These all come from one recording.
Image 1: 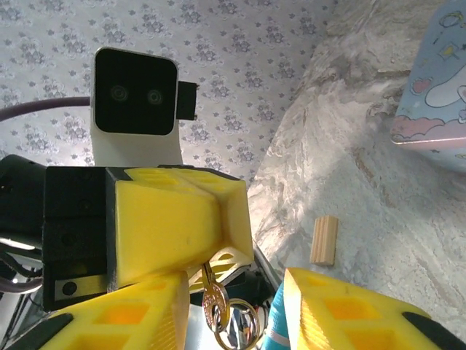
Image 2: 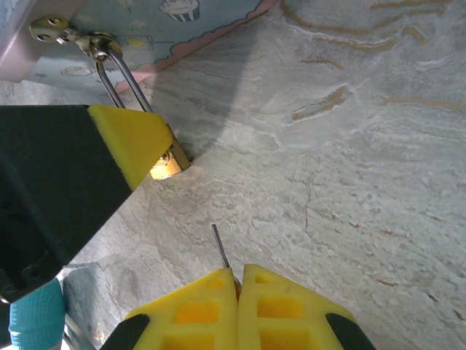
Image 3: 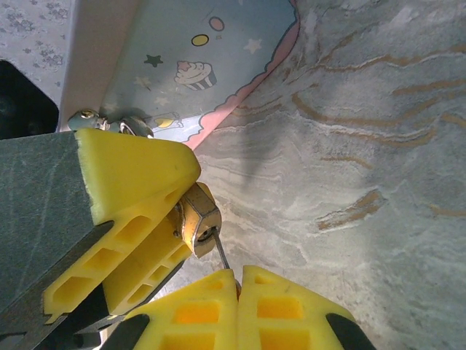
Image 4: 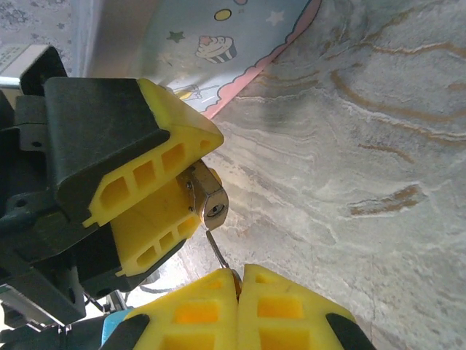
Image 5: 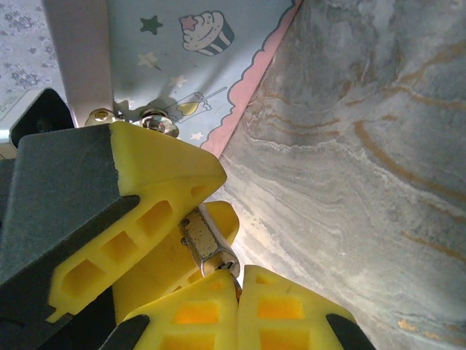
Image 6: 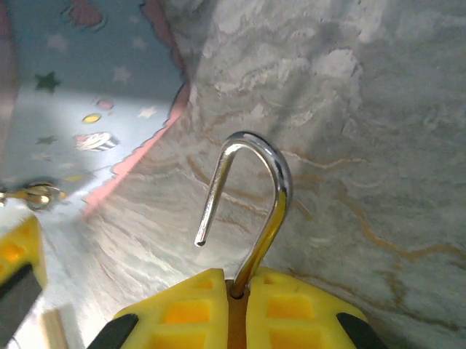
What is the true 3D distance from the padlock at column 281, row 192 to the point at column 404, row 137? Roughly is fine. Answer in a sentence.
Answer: The estimated distance from the point at column 404, row 137 to the padlock at column 281, row 192 is 3 cm.
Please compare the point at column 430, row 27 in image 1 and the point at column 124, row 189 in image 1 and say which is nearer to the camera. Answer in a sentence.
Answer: When the point at column 430, row 27 in image 1 and the point at column 124, row 189 in image 1 are compared by distance to the camera, the closer is the point at column 124, row 189 in image 1.
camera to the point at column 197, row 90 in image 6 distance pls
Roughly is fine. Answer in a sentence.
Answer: The camera is separated from the point at column 197, row 90 in image 6 by 11 cm.
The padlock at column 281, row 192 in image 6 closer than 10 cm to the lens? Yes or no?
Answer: Yes.
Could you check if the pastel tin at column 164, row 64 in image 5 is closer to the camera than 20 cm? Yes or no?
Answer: Yes.
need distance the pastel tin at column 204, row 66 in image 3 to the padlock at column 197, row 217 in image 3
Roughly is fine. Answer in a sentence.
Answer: The estimated distance from the padlock at column 197, row 217 in image 3 to the pastel tin at column 204, row 66 in image 3 is 6 cm.
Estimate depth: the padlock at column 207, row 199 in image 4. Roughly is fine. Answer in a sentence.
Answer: The z-distance from the camera to the padlock at column 207, row 199 in image 4 is 10 cm.
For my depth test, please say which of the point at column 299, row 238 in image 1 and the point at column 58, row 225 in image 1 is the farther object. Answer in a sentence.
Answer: In terms of distance to the camera, between the point at column 299, row 238 in image 1 and the point at column 58, row 225 in image 1 the larger belongs to the point at column 299, row 238 in image 1.
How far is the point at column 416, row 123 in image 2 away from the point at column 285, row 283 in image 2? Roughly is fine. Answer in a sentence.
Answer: The point at column 285, row 283 in image 2 lies at a distance from the point at column 416, row 123 in image 2 of about 6 cm.
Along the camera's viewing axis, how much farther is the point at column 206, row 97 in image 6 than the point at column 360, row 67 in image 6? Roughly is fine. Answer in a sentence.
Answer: Measured from the camera, the point at column 206, row 97 in image 6 sits behind the point at column 360, row 67 in image 6 by 4 cm.
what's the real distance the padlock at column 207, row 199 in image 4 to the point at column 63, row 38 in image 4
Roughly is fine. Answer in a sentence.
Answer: From the padlock at column 207, row 199 in image 4 to the point at column 63, row 38 in image 4 it is 67 cm.
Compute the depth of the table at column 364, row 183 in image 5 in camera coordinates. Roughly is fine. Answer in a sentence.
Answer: The picture puts the table at column 364, row 183 in image 5 at a depth of 8 cm.
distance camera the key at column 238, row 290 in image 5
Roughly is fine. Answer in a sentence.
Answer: Judging by eye, the key at column 238, row 290 in image 5 is 8 cm from the camera.
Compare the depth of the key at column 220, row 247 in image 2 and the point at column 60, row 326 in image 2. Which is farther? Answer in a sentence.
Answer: Between the key at column 220, row 247 in image 2 and the point at column 60, row 326 in image 2, the greater distance from the camera belongs to the point at column 60, row 326 in image 2.
